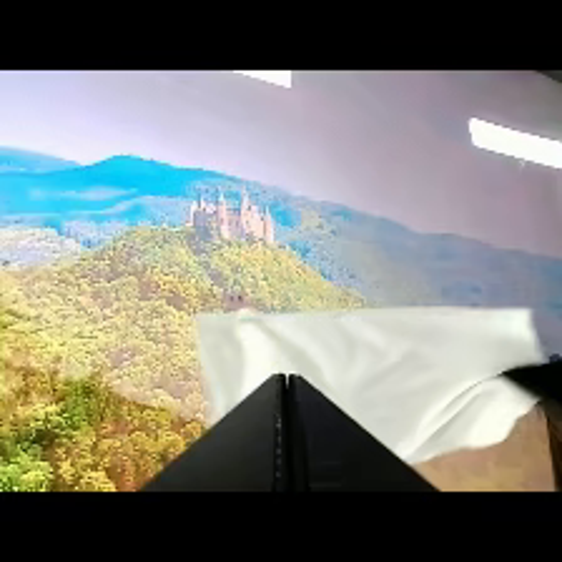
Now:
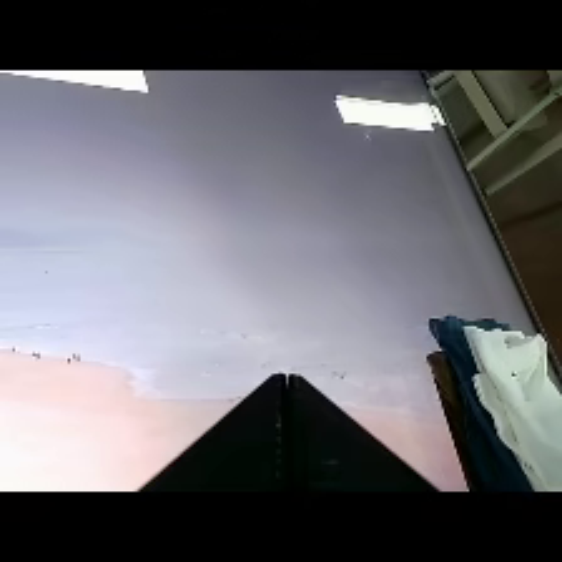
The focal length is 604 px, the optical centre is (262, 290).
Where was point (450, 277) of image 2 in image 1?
out of view
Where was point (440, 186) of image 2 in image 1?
out of view
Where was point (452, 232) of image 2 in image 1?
out of view
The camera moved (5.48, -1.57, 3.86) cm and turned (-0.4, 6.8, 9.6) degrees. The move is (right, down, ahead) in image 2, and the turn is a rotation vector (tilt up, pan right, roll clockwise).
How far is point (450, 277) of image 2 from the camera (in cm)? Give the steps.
Match in image 1: out of view, so can't triangulate
Depth by eye ≈ 99.7 cm
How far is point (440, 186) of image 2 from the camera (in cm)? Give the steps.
Match in image 1: out of view, so can't triangulate
Depth by eye ≈ 113.6 cm
